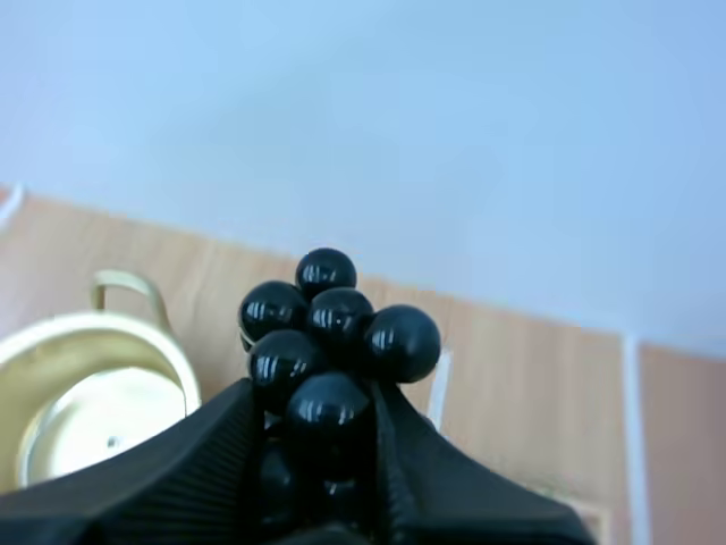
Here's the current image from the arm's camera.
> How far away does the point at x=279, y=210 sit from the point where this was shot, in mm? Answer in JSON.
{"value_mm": 368}
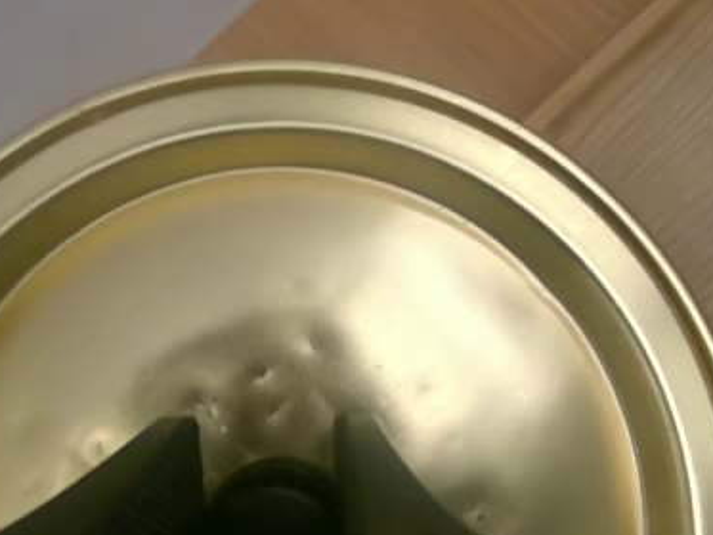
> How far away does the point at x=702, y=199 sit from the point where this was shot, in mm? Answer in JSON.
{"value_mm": 312}
